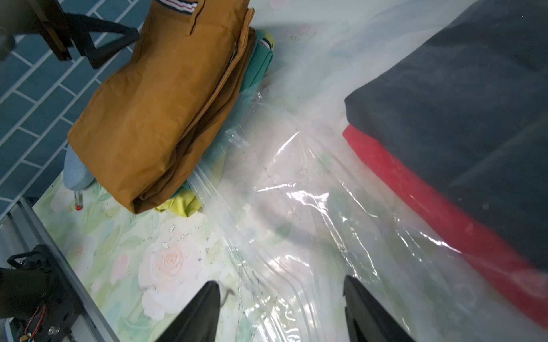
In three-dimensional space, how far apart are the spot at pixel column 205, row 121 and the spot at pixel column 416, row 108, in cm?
24.5 centimeters

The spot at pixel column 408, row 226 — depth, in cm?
21.3 centimeters

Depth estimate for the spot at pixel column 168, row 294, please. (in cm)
26.7 centimeters

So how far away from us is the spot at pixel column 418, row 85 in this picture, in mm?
206 millimeters

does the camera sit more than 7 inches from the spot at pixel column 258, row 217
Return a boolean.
True

